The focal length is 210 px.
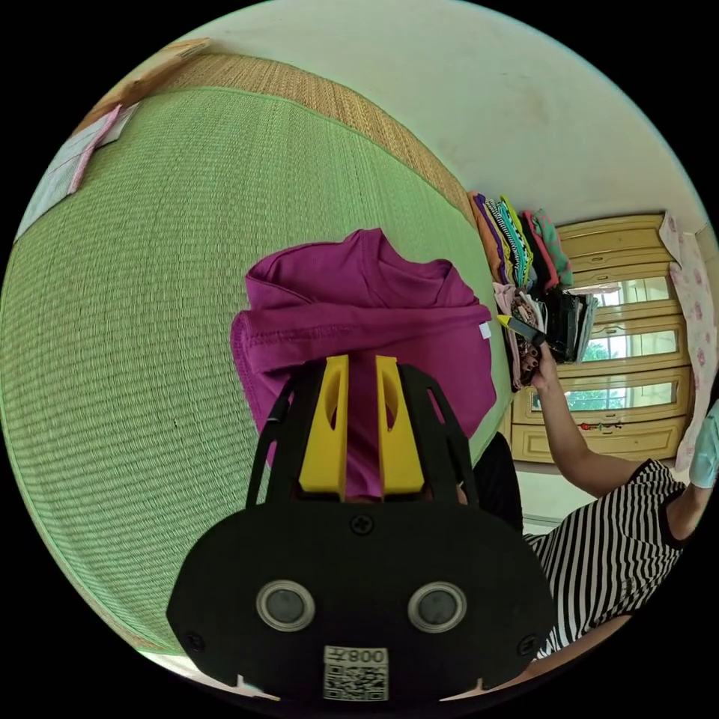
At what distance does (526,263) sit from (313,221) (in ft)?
2.687

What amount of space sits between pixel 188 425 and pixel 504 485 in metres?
0.642

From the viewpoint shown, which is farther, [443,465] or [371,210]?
[371,210]

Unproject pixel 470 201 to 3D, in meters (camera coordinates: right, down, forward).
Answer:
(0.440, -0.679, 0.642)

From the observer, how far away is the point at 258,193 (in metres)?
0.143

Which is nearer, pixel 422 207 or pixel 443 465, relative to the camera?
pixel 443 465

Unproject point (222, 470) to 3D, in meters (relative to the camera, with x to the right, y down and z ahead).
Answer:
(-0.100, 0.074, 0.120)

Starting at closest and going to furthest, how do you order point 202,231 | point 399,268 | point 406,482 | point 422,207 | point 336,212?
1. point 406,482
2. point 202,231
3. point 336,212
4. point 399,268
5. point 422,207

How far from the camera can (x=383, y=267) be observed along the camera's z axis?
23.2 cm

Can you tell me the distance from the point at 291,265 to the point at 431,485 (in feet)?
0.591

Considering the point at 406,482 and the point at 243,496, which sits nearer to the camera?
the point at 406,482

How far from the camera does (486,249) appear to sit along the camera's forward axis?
64.5 cm

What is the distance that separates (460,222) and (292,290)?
613 millimetres

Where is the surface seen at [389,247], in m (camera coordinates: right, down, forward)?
(0.033, -0.149, 0.240)

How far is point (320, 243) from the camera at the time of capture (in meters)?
0.180

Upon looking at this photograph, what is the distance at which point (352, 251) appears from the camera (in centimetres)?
19.9

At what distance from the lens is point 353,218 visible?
22.0 centimetres

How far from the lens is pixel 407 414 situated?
87 mm

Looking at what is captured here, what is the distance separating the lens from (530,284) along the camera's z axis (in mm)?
836

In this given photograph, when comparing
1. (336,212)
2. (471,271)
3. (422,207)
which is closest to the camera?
(336,212)

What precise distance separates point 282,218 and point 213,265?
82 mm

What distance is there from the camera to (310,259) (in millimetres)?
173

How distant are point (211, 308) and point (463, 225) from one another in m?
0.685
